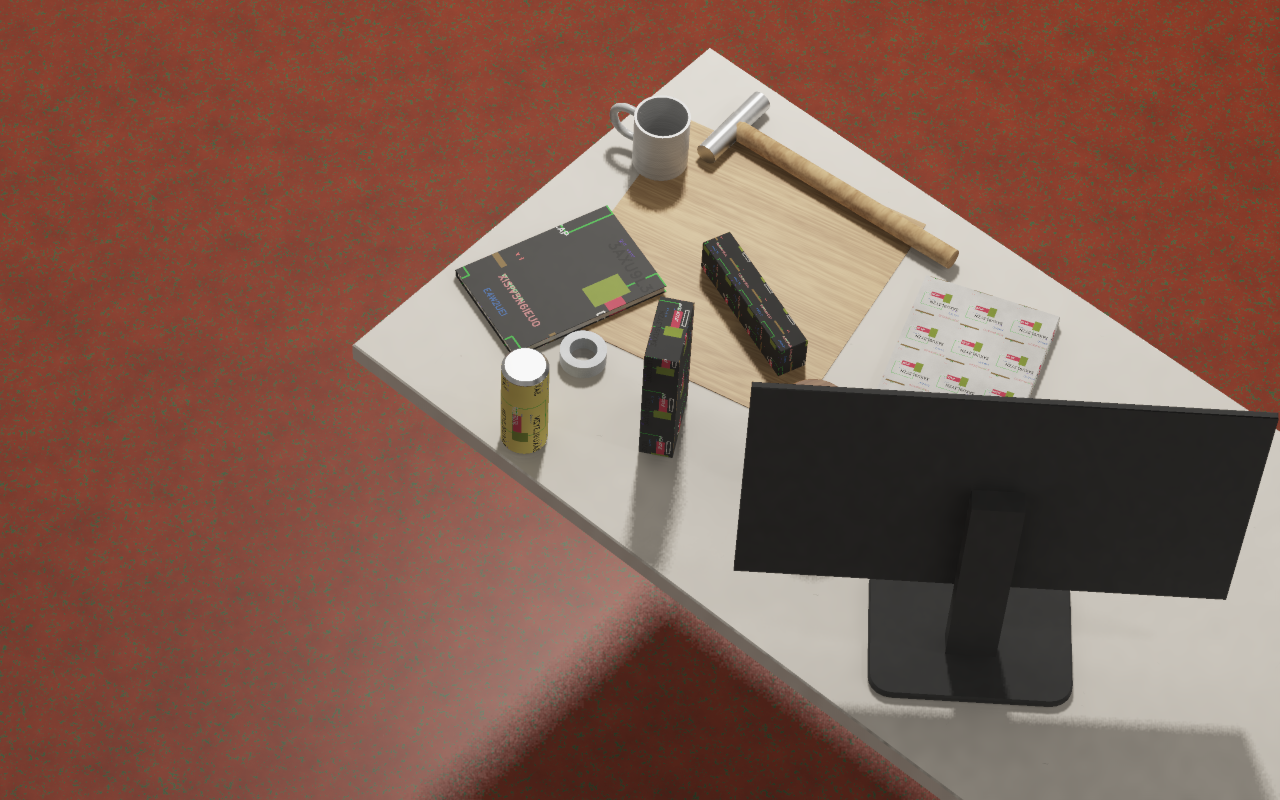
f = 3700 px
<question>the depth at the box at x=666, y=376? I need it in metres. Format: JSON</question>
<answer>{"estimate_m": 4.02}</answer>
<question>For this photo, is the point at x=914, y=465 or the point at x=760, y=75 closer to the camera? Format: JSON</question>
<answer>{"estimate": "point at x=914, y=465"}</answer>
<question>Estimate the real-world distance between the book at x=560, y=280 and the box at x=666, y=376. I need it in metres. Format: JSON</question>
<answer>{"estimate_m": 0.30}</answer>
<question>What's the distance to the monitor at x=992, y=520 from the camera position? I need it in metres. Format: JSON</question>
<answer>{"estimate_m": 3.77}</answer>
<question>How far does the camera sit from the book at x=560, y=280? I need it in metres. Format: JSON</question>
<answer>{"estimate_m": 4.26}</answer>
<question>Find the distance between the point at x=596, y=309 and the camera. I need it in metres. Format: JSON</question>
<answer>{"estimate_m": 4.24}</answer>
